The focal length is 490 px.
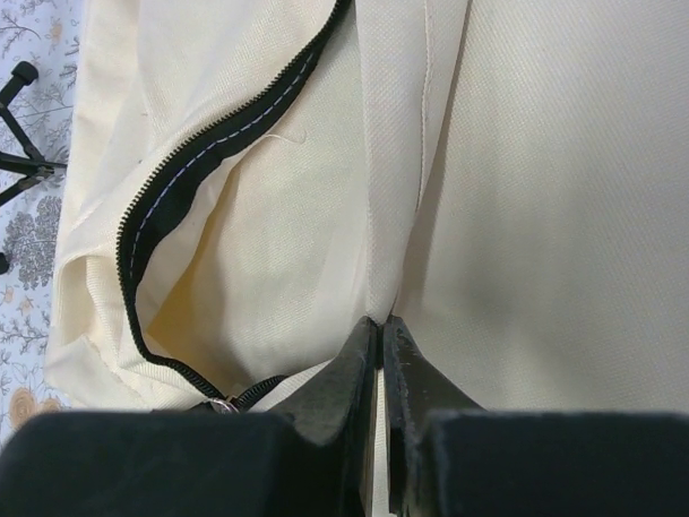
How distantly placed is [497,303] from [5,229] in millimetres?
484

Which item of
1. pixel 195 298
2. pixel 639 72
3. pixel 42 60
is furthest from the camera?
pixel 42 60

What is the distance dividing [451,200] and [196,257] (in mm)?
116

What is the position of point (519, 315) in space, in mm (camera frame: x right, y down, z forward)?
(61, 20, 166)

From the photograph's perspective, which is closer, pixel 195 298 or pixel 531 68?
pixel 531 68

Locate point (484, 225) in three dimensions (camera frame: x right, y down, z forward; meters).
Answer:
(0.051, -0.012, 0.173)

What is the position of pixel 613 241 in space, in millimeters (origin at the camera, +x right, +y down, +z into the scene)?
(89, -6, 154)

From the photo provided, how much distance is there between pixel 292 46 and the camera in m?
0.199

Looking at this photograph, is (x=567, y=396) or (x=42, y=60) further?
(x=42, y=60)

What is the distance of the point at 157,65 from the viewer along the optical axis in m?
0.233

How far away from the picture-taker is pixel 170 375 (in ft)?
0.651

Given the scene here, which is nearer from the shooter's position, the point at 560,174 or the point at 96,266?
the point at 560,174

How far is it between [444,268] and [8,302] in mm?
447

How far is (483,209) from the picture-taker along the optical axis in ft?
0.568

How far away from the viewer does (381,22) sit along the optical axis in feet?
0.560

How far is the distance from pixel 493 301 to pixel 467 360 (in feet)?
0.076

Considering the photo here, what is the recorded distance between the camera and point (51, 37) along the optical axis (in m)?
0.470

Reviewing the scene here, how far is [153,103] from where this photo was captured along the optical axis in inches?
9.17

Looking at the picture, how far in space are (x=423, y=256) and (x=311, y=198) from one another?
53 mm

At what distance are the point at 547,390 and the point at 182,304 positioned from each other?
6.12 inches

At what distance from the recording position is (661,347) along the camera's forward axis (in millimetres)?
146

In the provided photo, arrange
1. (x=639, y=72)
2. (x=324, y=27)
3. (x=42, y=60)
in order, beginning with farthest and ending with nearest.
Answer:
(x=42, y=60)
(x=324, y=27)
(x=639, y=72)

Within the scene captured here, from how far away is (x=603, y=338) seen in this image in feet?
0.505
